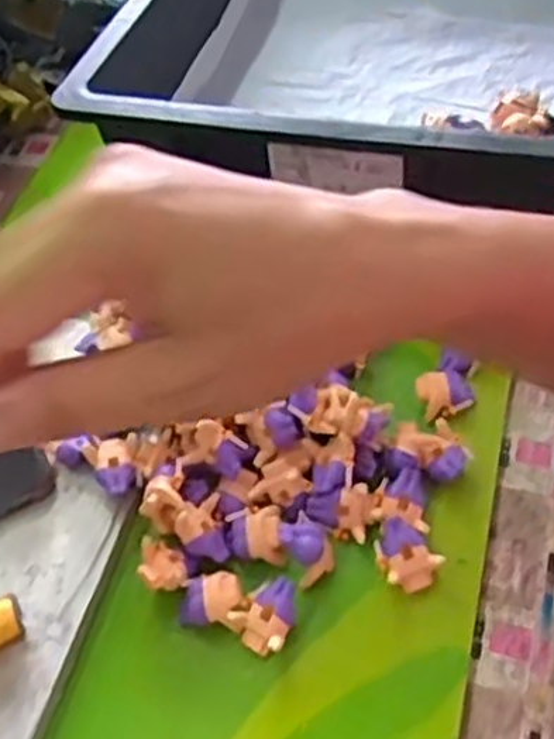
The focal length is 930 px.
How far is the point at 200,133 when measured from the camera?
52.0cm

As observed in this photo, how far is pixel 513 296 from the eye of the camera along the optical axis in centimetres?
27.4

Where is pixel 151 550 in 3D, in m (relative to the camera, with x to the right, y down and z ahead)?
(-0.058, 0.083, 0.443)

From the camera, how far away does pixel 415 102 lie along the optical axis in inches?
24.63

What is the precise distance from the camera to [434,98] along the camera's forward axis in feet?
2.060

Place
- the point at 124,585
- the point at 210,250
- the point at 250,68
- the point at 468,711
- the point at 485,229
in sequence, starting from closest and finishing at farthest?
the point at 210,250 < the point at 485,229 < the point at 468,711 < the point at 124,585 < the point at 250,68

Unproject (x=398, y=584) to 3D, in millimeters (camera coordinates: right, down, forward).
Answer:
(54, 94, 423)

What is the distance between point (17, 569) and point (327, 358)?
0.265 m

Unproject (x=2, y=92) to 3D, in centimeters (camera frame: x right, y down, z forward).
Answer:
(-18.6, -18.7, 61.4)

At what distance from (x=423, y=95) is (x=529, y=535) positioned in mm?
324

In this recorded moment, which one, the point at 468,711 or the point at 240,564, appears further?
the point at 240,564

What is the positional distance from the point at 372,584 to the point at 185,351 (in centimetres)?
22.9

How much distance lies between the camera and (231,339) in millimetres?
240

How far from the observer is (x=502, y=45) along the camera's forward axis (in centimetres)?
64.4

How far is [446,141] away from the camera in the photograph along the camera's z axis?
0.469 metres

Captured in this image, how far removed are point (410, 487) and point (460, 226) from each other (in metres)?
0.211

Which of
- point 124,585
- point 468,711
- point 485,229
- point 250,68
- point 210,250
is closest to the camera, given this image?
point 210,250

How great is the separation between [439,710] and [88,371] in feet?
0.781

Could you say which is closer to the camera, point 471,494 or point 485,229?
point 485,229

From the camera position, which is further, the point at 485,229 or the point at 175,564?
the point at 175,564

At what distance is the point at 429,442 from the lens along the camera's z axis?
1.488 ft

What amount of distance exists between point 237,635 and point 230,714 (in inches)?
1.26

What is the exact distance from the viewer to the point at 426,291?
253mm
